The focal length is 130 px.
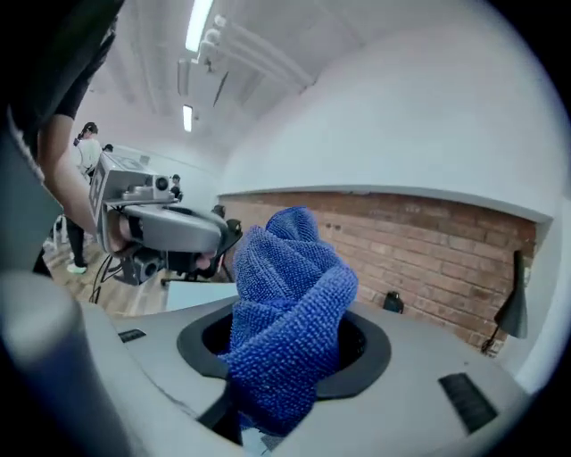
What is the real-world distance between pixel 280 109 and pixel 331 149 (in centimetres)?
154.1

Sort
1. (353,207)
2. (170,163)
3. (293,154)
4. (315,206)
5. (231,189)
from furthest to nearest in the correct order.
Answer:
1. (170,163)
2. (231,189)
3. (293,154)
4. (315,206)
5. (353,207)

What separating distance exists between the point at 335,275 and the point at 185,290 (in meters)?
0.645

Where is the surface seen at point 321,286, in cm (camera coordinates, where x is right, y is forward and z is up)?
(1.9, 6.8, -3.3)

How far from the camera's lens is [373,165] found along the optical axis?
1.864ft

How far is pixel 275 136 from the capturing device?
1.511 metres

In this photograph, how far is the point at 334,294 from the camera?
0.066 meters

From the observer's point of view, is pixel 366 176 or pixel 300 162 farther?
pixel 300 162

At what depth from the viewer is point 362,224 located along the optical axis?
27.77 inches

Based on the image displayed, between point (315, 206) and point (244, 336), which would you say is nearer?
point (244, 336)

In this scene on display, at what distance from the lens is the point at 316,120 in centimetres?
95.3

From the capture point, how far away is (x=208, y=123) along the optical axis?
105.26 inches

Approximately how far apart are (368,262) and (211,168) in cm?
437.0

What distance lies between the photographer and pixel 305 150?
1.000m

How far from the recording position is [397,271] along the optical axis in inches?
20.31

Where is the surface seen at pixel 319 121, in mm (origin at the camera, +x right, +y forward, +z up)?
(277, 920, 855)

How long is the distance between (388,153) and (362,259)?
22.01 inches

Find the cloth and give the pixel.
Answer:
(290, 304)
